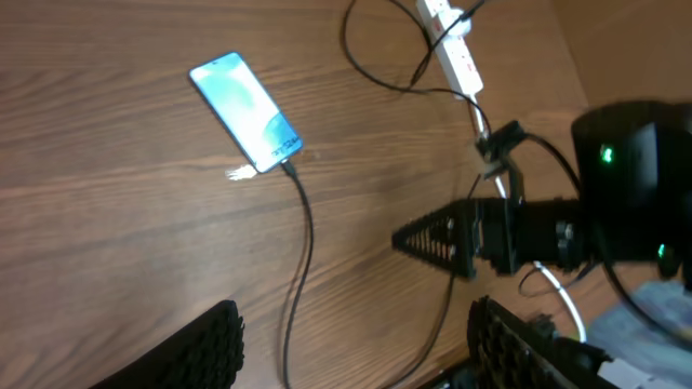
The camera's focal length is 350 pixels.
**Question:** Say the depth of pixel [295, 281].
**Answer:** ~0.445m

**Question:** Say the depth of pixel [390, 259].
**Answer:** ~0.512m

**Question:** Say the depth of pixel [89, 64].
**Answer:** ~0.394m

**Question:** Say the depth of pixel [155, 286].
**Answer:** ~0.376m

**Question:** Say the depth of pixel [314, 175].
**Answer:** ~0.487m

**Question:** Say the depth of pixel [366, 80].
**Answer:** ~0.563m

